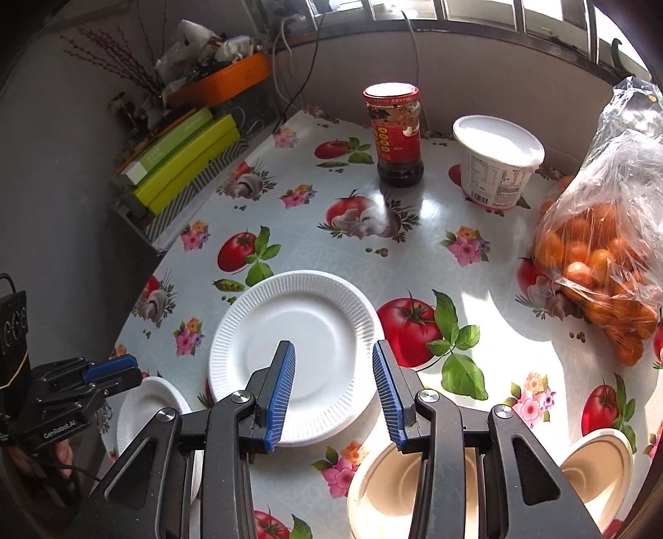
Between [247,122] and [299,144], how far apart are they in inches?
8.44

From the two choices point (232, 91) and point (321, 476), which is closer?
point (321, 476)

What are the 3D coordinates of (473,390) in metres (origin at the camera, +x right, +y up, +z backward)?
(0.122, -0.093, -0.180)

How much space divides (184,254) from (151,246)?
181mm

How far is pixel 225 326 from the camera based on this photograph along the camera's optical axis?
10.14 inches

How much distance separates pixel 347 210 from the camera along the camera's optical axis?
12.74 inches

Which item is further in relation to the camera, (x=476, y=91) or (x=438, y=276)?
(x=476, y=91)

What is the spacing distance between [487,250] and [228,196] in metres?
0.40

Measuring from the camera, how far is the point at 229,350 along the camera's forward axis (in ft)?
0.81

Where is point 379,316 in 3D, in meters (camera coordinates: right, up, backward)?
(0.046, -0.033, -0.239)

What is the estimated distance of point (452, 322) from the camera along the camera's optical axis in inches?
8.50

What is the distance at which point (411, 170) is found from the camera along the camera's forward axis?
11.77 inches

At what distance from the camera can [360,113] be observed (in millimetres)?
467

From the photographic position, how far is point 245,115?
1.672 ft

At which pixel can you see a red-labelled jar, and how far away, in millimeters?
(394, 132), 253 millimeters

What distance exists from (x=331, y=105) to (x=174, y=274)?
48.8cm

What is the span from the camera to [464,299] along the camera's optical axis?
22.4 centimetres

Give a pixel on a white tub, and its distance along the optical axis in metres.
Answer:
(497,162), 0.204 metres

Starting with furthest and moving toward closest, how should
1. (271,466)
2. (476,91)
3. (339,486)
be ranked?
(476,91)
(271,466)
(339,486)
